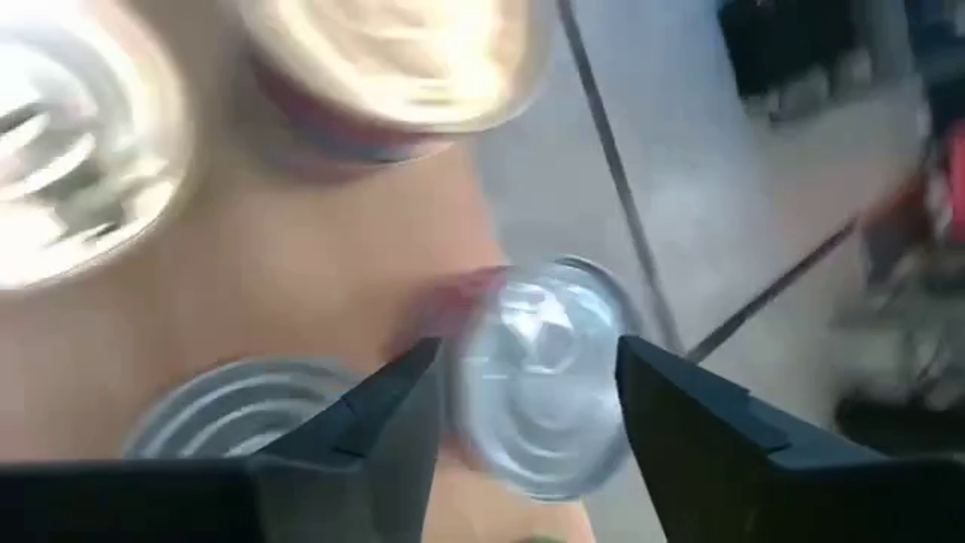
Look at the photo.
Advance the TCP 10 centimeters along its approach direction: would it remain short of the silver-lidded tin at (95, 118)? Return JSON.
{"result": false}
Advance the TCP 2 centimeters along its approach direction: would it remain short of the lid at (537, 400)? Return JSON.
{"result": true}
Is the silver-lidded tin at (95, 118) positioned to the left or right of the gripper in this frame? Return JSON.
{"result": "left"}
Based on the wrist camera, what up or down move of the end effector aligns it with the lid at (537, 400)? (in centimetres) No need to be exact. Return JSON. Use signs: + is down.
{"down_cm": 4}
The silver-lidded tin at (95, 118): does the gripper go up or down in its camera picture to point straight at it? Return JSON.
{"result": "up"}
